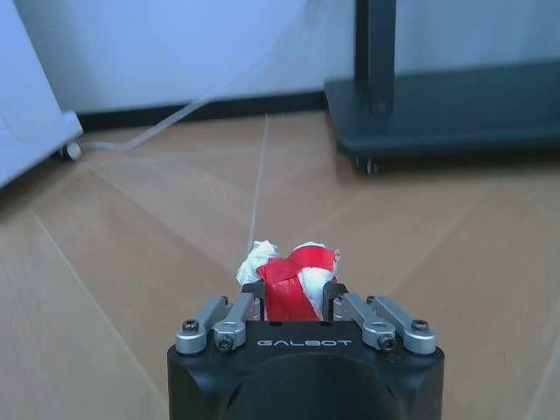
What is the distance between the camera and the floor seen at [132, 290]?
approximately 40.8cm
I'd like the distance from the camera to the surface at [537, 207].
approximately 46.0cm
Which sits in front relative to the camera, the surface at [189, 236] or the surface at [471, 100]?
the surface at [189, 236]
